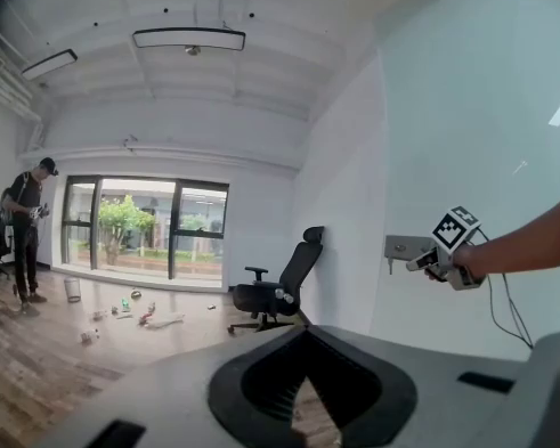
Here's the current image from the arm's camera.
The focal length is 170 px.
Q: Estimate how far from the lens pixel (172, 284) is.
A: Roughly 2.599 meters from the viewpoint.
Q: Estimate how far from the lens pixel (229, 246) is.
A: Roughly 2.760 meters from the viewpoint.
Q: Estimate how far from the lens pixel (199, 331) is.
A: Roughly 1.525 meters from the viewpoint.
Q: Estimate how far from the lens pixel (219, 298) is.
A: Roughly 2.490 meters from the viewpoint.
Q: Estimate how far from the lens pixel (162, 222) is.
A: Roughly 2.840 meters from the viewpoint.
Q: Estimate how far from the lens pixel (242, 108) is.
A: Roughly 2.739 meters from the viewpoint.
